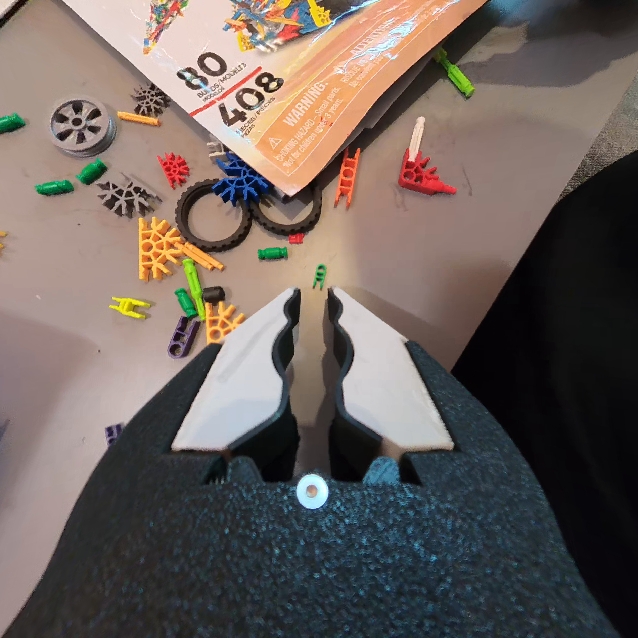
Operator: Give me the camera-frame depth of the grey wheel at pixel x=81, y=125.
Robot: Close to 16.5 centimeters.
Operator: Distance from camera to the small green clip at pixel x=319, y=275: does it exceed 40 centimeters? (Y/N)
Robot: N
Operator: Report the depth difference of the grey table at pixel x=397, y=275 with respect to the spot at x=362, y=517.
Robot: Depth difference is 11.9 centimeters.
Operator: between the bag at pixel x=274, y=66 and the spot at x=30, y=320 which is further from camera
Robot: the bag at pixel x=274, y=66
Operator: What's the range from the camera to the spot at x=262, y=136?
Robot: Looks like 16.3 centimeters.
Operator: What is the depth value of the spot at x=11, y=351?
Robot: That's 15.1 centimeters.
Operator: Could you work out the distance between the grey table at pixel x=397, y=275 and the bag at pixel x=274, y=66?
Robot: About 15.8 centimeters apart.
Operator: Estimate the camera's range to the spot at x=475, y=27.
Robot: About 19.5 centimeters.
